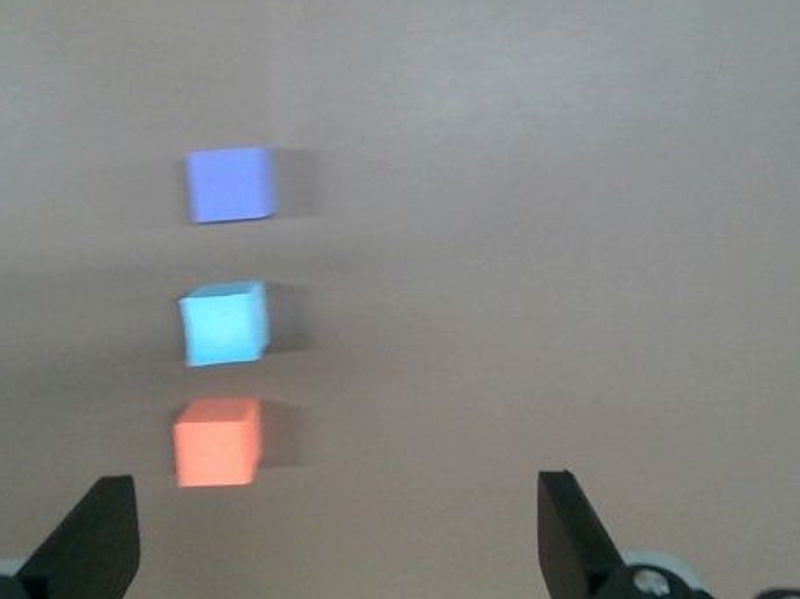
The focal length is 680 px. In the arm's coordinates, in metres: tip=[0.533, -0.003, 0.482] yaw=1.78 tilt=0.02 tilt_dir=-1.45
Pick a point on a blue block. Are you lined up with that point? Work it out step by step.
Blue block: at (231, 180)
Going straight down, the gripper lands at: (378, 242)
Error right in the picture ≈ -0.122 m
Error up in the picture ≈ 0.062 m
Picture right, in the arm's axes = (cos(yaw), sin(yaw)) = (cos(1.78), sin(1.78)) = (-0.208, 0.978)
Picture up, in the arm's axes = (-sin(yaw), cos(yaw)) = (-0.978, -0.208)
Move = error right × picture right + error up × picture up = -0.122 × (-0.208, 0.978) + 0.062 × (-0.978, -0.208) = (-0.035, -0.132) m
Target = tip + move = (0.533, -0.003) + (-0.035, -0.132) = (0.498, -0.135) m
Length of the move = √((-0.035)² + (-0.132)²) = 0.137 m
Lined up (within 0.02 m)? 0.137 ≥ 0.02, so no
